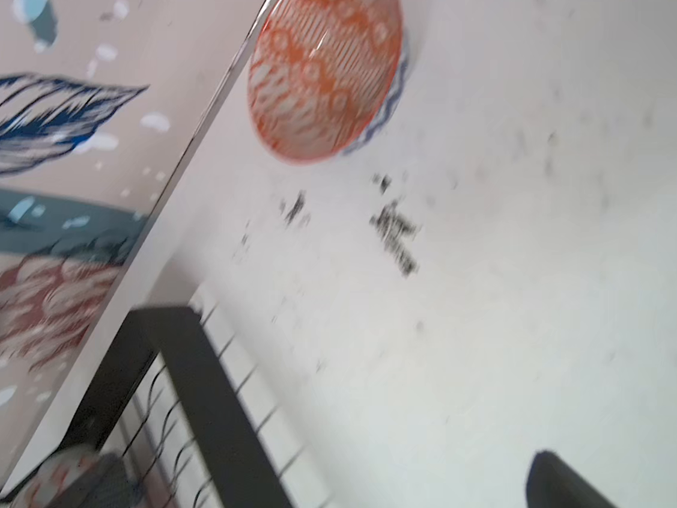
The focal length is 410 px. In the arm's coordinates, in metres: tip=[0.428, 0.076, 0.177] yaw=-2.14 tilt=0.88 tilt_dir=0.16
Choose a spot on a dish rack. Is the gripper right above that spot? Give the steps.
Dish rack: pixel (188, 478)
Going straight down, the gripper lands at: (510, 377)
Error right in the image ≈ -0.270 m
Error up in the image ≈ -0.104 m
Image right, in the arm's axes = (cos(yaw), sin(yaw)) = (cos(-2.14), sin(-2.14)) = (-0.539, -0.842)
Image up, in the arm's axes = (-sin(yaw), cos(yaw)) = (0.842, -0.539)
Move = error right · image right + error up · image up = -0.270 · (-0.539, -0.842) + (-0.104) · (0.842, -0.539) = (0.058, 0.283) m
New position = tip + move = (0.428, 0.076) + (0.058, 0.283) = (0.486, 0.359) m
Length of the move = √(0.058² + 0.283²) = 0.289 m
Lined up (within 0.02 m)? 0.289 ≥ 0.02, so no
